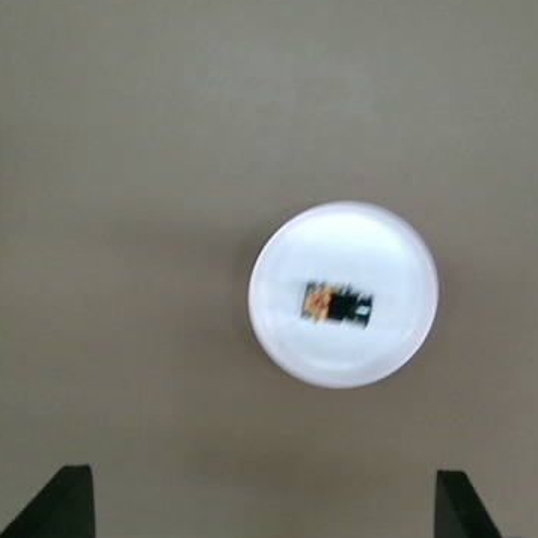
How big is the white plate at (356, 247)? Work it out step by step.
Actual size ≈ 18.7 cm
Edges: (249, 294), (437, 294)
Size in pixels = 437 - 249 = 188 px
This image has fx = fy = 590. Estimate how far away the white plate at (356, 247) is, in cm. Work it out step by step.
Depth = focal length × actual size / size in pixels = 590 × 18.7 / 188 = 58.7 cm
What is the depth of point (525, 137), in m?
0.562
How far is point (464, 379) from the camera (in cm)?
61.1
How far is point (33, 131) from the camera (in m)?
0.557
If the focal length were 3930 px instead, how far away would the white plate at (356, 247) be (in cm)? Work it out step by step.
Depth = focal length × actual size / size in pixels = 3930 × 18.7 / 188 = 390.9 cm
